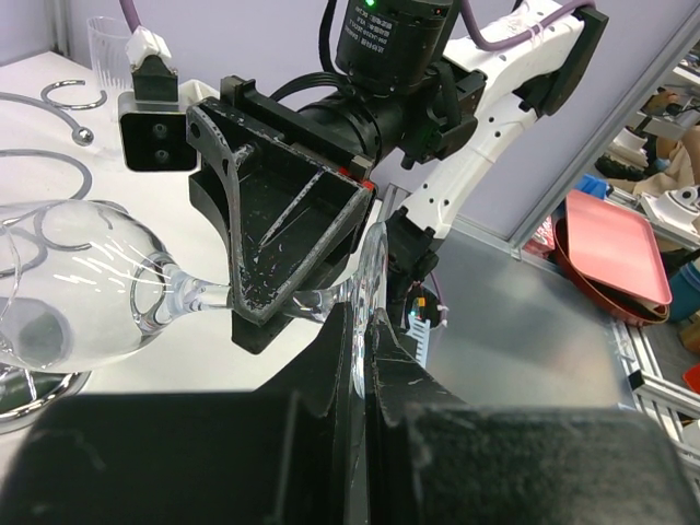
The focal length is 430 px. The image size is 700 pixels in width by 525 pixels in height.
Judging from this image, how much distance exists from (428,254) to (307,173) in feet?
1.30

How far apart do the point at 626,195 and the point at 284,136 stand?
1411mm

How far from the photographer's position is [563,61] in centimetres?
44.6

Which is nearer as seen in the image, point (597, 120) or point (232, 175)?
point (232, 175)

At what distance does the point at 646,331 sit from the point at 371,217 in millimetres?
608

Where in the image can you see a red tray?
[613, 241]

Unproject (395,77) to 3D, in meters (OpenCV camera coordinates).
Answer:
(0.023, -0.107, 0.244)

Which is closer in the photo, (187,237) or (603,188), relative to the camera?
(187,237)

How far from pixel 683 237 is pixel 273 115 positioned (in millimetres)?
1427

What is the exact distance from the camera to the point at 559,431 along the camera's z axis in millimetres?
32

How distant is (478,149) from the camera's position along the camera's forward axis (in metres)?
0.52

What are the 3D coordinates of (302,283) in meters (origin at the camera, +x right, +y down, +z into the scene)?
(-0.023, 0.009, 0.189)

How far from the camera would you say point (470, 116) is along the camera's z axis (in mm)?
323

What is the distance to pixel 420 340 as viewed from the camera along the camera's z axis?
2.072 feet

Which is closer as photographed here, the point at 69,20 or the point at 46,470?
the point at 46,470

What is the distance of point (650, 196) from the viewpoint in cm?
130.0

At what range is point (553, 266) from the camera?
90.2 centimetres

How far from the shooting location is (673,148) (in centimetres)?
151.0
